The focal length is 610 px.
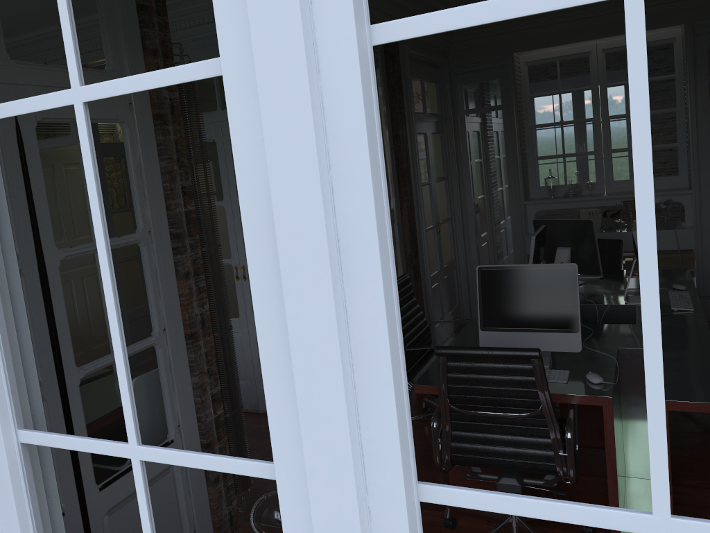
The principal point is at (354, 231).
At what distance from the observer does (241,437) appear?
2952 millimetres

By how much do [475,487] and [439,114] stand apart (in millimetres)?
3749

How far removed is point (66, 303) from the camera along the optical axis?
2.18 m

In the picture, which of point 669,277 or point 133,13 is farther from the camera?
point 669,277

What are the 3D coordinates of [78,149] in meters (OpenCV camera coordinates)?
(-1.01, -0.30, 2.25)

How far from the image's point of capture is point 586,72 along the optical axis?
238 inches

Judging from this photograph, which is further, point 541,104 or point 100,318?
point 541,104

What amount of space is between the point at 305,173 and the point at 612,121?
19.6 feet

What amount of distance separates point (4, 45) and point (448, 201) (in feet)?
15.4

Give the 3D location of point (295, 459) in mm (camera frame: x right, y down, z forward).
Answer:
(-78, 294, 796)

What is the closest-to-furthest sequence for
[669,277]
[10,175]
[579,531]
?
1. [10,175]
2. [579,531]
3. [669,277]

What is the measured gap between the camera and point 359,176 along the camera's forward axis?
70 cm

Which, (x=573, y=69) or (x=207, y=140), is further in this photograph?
(x=573, y=69)

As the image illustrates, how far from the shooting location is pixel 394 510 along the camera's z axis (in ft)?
2.44

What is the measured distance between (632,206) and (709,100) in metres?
1.10

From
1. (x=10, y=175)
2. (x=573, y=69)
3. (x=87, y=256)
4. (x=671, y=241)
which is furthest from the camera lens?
(x=573, y=69)

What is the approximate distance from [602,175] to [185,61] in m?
4.10

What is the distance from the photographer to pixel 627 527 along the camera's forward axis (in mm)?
654

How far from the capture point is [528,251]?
6199 mm

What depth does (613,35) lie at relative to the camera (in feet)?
18.3

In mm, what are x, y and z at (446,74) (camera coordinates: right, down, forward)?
(910, -1571, 6128)

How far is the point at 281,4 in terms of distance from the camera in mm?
688

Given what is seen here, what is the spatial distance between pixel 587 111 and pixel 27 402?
19.4ft
